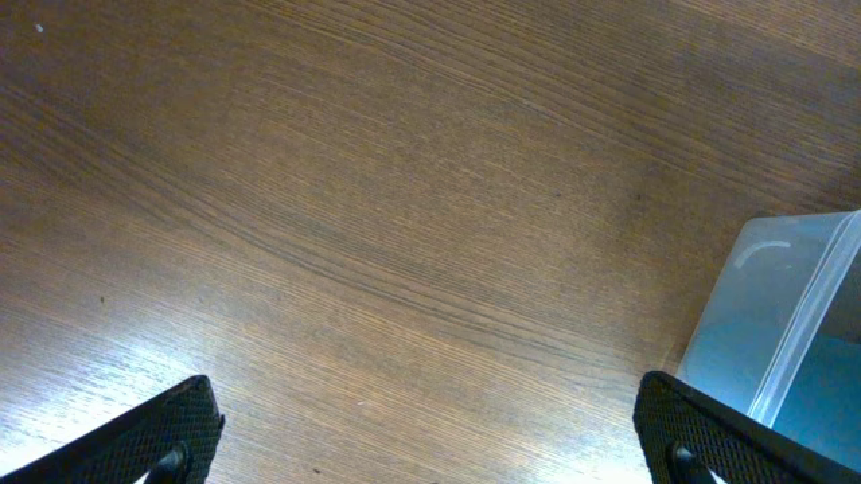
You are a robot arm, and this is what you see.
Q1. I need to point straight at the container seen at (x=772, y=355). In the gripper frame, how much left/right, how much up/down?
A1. 16.6 centimeters to the right; 6.9 centimeters down

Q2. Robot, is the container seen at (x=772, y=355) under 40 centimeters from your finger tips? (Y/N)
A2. Y

